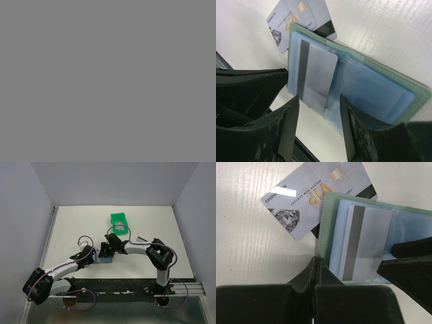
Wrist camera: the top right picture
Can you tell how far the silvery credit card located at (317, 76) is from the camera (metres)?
The silvery credit card located at (317, 76) has a depth from the camera of 0.159 m.
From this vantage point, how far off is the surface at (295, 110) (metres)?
In camera coordinates, the surface at (295, 110) has a depth of 0.126 m.
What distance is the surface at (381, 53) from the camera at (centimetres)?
The depth of the surface at (381, 53) is 11.2 cm.
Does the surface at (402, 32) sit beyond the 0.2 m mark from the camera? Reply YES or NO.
NO
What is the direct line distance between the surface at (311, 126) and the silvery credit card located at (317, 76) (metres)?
The distance of the surface at (311, 126) from the silvery credit card located at (317, 76) is about 0.101 m.
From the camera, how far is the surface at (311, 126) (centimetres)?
In camera coordinates, the surface at (311, 126) has a depth of 21.8 cm.
